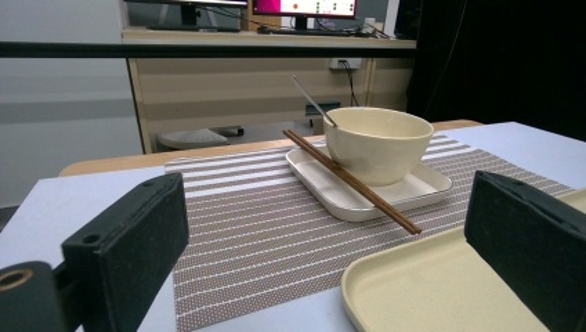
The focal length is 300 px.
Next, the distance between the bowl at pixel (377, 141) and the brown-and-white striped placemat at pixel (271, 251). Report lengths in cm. I get 14.1 centimeters.
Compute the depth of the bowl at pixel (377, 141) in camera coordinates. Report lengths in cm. Estimated at 28.5 centimeters.
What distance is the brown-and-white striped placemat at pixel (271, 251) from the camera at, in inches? Around 9.3 inches.
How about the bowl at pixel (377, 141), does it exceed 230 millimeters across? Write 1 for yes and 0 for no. 0
